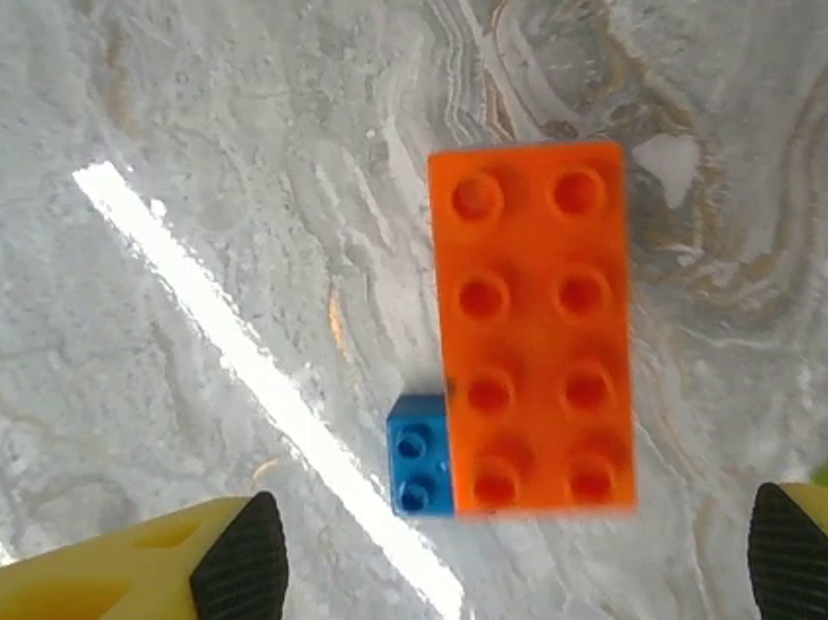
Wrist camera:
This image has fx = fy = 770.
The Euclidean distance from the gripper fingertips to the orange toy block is 3.8 cm.
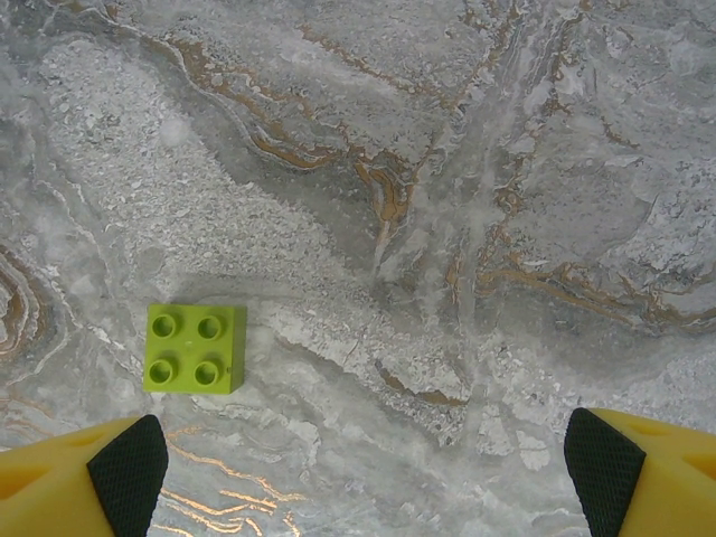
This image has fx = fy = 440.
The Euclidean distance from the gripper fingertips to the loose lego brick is 8.6 cm.
